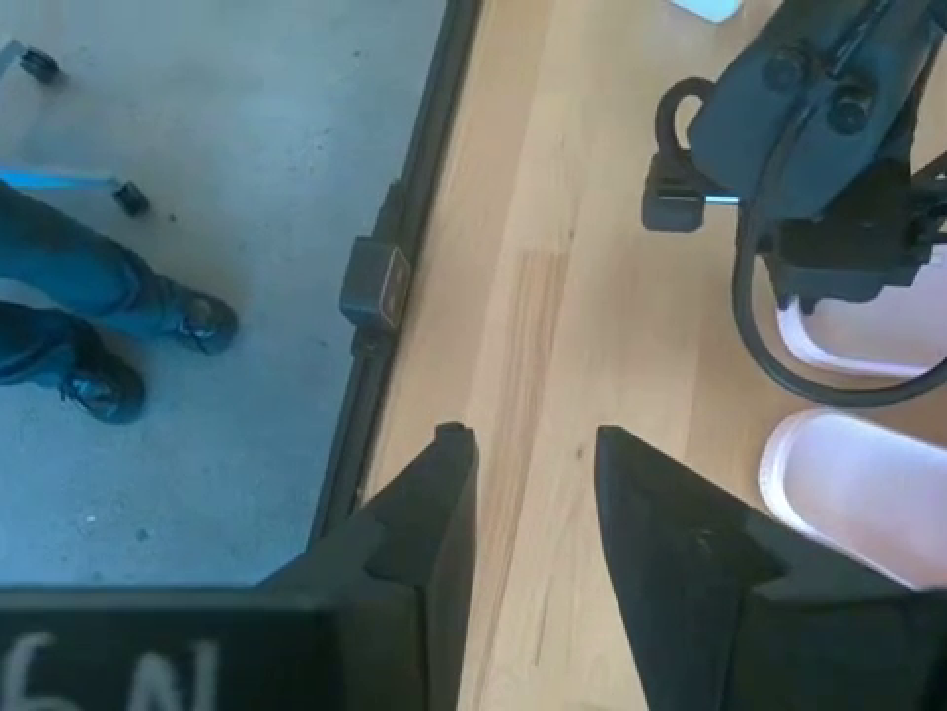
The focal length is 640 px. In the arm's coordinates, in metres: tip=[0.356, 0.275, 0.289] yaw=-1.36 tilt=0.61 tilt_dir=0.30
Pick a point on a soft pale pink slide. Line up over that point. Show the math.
Soft pale pink slide: pixel (894, 500)
Going straight down, the gripper lands at: (524, 505)
Offset right in the picture ≈ 0.219 m
Offset up in the picture ≈ 0.002 m
Picture right, in the arm's axes = (cos(yaw), sin(yaw)) = (cos(-1.36), sin(-1.36)) = (0.209, -0.978)
Picture up, in the arm's axes = (-sin(yaw), cos(yaw)) = (0.978, 0.209)
Move = offset right * picture right + offset up * picture up = 0.219 * (0.209, -0.978) + 0.002 * (0.978, 0.209) = (0.048, -0.214) m
New position = tip + move = (0.356, 0.275) + (0.048, -0.214) = (0.404, 0.061) m
Distance to move = sqrt(0.048^2 + (-0.214)^2) = 0.219 m
Lined up before the move (within 0.02 m)? 0.219 >= 0.02, so no
